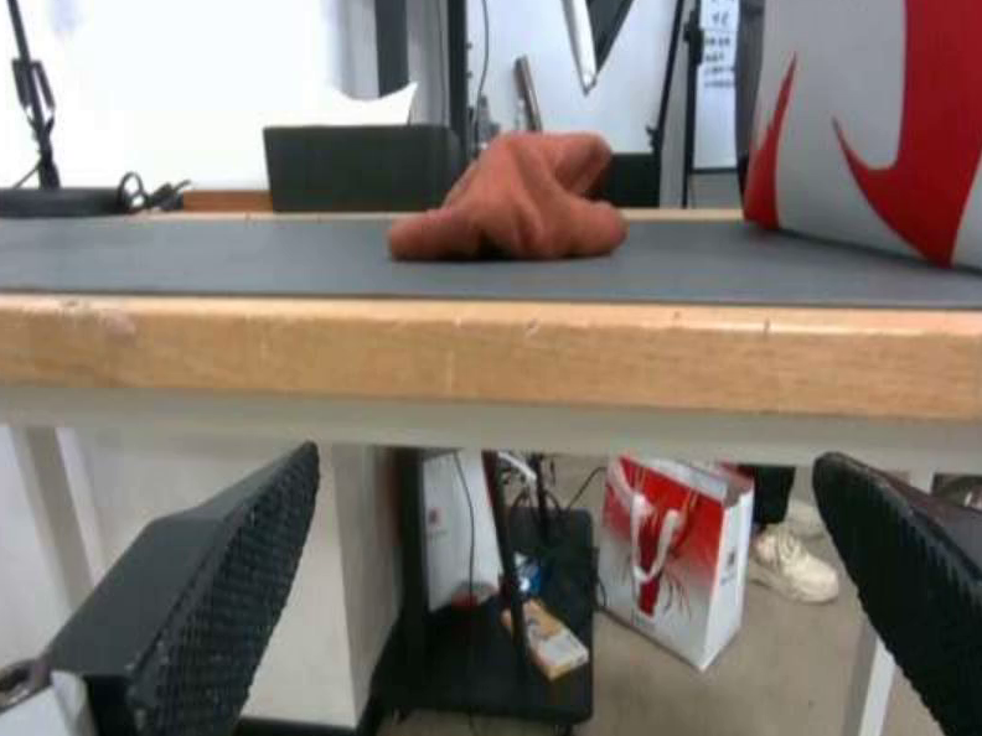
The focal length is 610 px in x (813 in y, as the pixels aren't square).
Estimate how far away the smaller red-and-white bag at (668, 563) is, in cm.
134.2
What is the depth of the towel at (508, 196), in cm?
28.8
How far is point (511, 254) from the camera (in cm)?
29.3
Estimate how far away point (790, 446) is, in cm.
19.9
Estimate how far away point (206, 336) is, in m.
0.21
